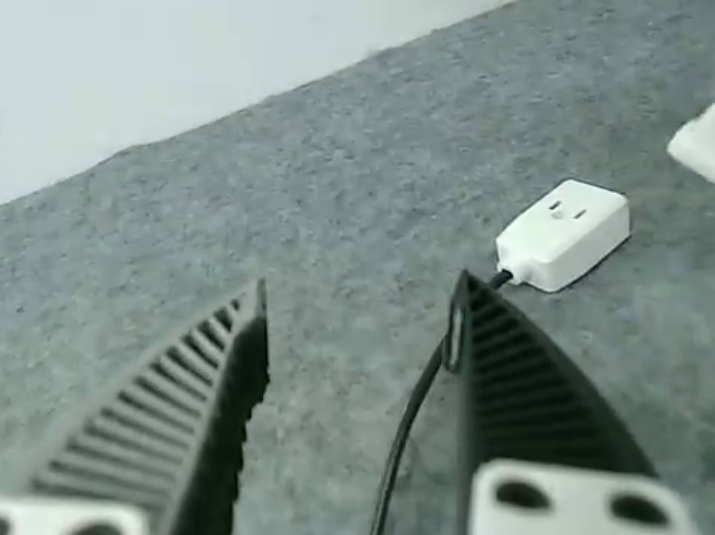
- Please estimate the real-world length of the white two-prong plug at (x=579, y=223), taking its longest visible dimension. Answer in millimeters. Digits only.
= 51
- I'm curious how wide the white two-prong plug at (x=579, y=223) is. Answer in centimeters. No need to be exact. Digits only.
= 3
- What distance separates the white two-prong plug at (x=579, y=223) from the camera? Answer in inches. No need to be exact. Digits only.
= 10
